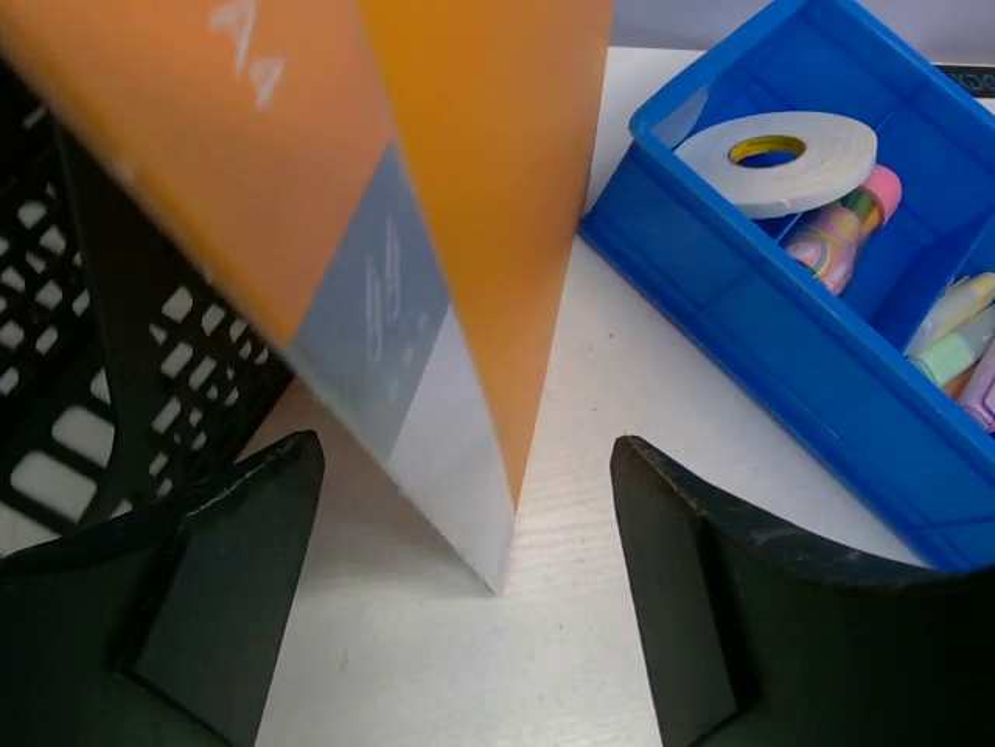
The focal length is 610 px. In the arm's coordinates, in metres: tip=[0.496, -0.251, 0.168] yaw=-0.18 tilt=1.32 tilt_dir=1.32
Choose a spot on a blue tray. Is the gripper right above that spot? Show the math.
Blue tray: at (778, 333)
Going straight down, the gripper lands at: (453, 463)
Error right in the image ≈ 0.175 m
Error up in the image ≈ 0.099 m
Image right, in the arm's axes = (cos(yaw), sin(yaw)) = (cos(-0.18), sin(-0.18)) = (0.984, -0.179)
Image up, in the arm's axes = (-sin(yaw), cos(yaw)) = (0.179, 0.984)
Move = error right · image right + error up · image up = 0.175 · (0.984, -0.179) + 0.099 · (0.179, 0.984) = (0.190, 0.066) m
Goal = tip + move = (0.496, -0.251) + (0.190, 0.066) = (0.686, -0.185) m
Distance to move = √(0.190² + 0.066²) = 0.201 m
Lined up (within 0.02 m)? 0.201 ≥ 0.02, so no
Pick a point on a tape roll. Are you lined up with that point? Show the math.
Tape roll: at (778, 156)
Going straight down, the gripper lands at: (453, 463)
Error right in the image ≈ 0.204 m
Error up in the image ≈ 0.222 m
Image right, in the arm's axes = (cos(yaw), sin(yaw)) = (cos(-0.18), sin(-0.18)) = (0.984, -0.179)
Image up, in the arm's axes = (-sin(yaw), cos(yaw)) = (0.179, 0.984)
Move = error right · image right + error up · image up = 0.204 · (0.984, -0.179) + 0.222 · (0.179, 0.984) = (0.240, 0.182) m
Goal = tip + move = (0.496, -0.251) + (0.240, 0.182) = (0.736, -0.069) m
Distance to move = √(0.240² + 0.182²) = 0.301 m
Lined up (within 0.02 m)? 0.301 ≥ 0.02, so no
